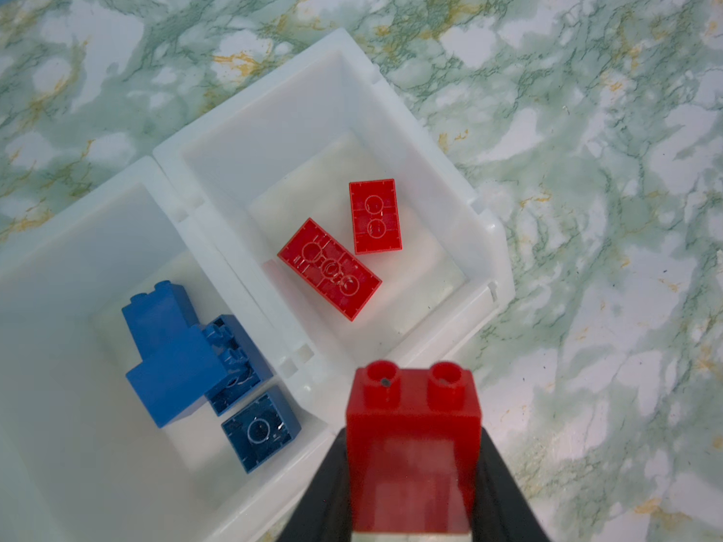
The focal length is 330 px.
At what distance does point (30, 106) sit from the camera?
27.7 cm

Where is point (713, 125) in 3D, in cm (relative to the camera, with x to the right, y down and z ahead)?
(30.7, -11.9, 23.6)

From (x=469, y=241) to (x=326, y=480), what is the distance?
0.474ft

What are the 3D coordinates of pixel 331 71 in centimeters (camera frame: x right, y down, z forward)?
(-1.7, -11.1, 19.3)

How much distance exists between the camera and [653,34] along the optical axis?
251 millimetres

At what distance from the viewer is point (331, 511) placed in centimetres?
7.1

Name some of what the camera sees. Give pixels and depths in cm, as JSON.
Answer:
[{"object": "white containers", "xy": [278, 114], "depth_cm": 19.4}, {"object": "tall red studded brick", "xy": [411, 420], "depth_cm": 7.5}]

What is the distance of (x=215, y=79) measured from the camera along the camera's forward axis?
0.271 metres

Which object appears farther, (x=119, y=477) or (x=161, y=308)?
(x=161, y=308)

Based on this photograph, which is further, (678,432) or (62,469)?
(678,432)

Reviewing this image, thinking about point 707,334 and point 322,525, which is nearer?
point 322,525

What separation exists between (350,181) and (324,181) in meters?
0.020

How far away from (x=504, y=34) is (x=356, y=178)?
179 millimetres

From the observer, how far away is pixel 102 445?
0.198m

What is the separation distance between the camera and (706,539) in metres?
0.202

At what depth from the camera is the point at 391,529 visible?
3.28 inches

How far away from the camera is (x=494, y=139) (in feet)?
0.816

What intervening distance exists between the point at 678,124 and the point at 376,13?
27.6 cm
